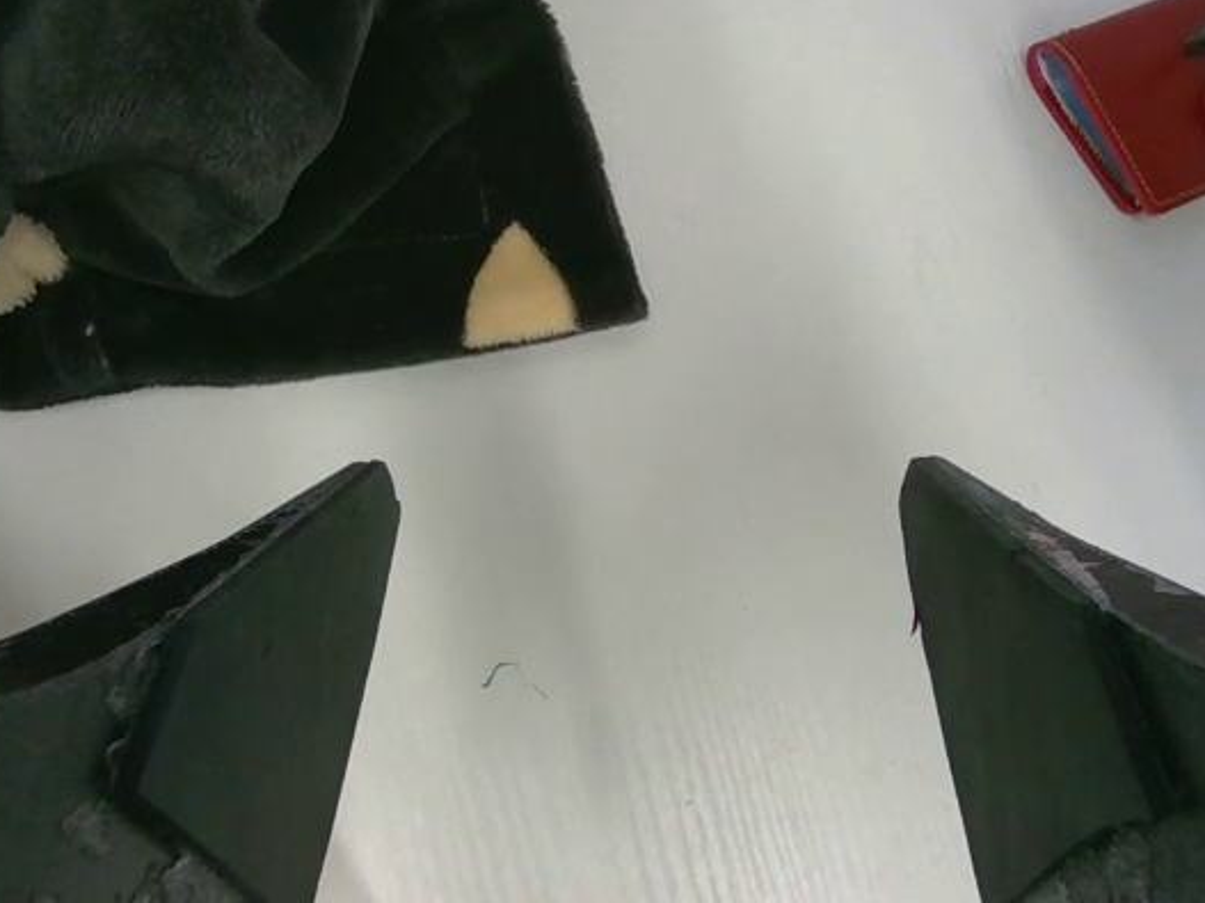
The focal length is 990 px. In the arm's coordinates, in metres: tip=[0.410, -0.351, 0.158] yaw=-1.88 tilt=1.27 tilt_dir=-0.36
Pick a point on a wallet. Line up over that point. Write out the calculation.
Wallet: pixel (1187, 126)
Spot straight below the gripper: (567, 606)
Error right in the image ≈ 0.214 m
Error up in the image ≈ 0.168 m
Image right, in the arm's axes = (cos(yaw), sin(yaw)) = (cos(-1.88), sin(-1.88)) = (-0.304, -0.953)
Image up, in the arm's axes = (-sin(yaw), cos(yaw)) = (0.953, -0.304)
Move = error right * image right + error up * image up = 0.214 * (-0.304, -0.953) + 0.168 * (0.953, -0.304) = (0.095, -0.255) m
Target = tip + move = (0.410, -0.351) + (0.095, -0.255) = (0.505, -0.606) m
Length of the move = sqrt(0.095^2 + (-0.255)^2) = 0.272 m
Already lined up (within 0.02 m)? 0.272 >= 0.02, so no
